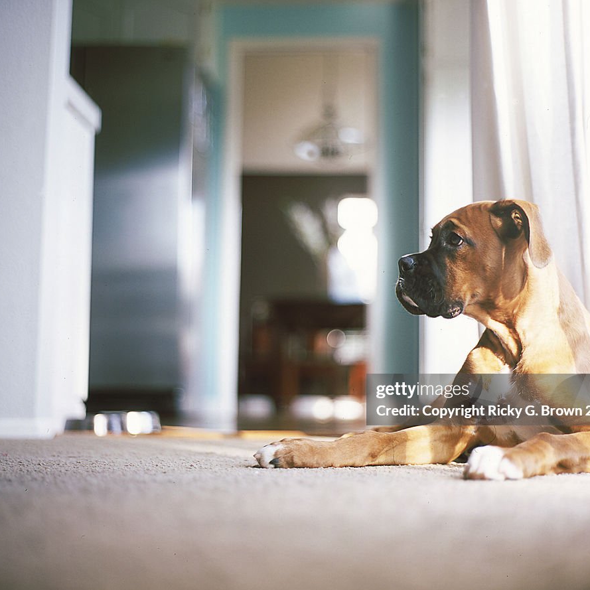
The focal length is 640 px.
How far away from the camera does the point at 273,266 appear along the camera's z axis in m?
6.43

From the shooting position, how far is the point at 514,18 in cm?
99

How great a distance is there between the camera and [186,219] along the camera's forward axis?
259 cm

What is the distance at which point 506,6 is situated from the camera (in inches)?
39.2

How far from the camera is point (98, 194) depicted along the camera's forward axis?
70.6 inches

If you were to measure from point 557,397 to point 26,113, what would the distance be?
1.06 metres

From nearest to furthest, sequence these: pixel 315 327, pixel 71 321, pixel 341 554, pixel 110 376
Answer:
1. pixel 341 554
2. pixel 71 321
3. pixel 110 376
4. pixel 315 327

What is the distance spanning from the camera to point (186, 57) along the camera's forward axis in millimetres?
2607

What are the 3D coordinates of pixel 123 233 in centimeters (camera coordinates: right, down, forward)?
(-61, -22, 225)

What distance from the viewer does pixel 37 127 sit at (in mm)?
1231

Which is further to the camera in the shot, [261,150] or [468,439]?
[261,150]

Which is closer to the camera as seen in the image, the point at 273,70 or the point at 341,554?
the point at 341,554

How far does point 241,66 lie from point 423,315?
2707 millimetres

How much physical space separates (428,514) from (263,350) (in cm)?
462

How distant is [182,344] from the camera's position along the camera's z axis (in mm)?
2583

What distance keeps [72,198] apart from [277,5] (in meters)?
0.88

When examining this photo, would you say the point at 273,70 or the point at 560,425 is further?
the point at 273,70

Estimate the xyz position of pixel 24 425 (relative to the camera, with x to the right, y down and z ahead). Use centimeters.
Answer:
(-51, 25, 121)

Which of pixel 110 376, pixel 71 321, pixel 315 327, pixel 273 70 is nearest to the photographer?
pixel 71 321

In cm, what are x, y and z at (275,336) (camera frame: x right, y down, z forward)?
(-16, 34, 525)

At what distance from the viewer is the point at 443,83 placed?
3.52ft

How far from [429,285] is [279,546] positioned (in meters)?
0.41

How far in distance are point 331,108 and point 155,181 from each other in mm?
1952
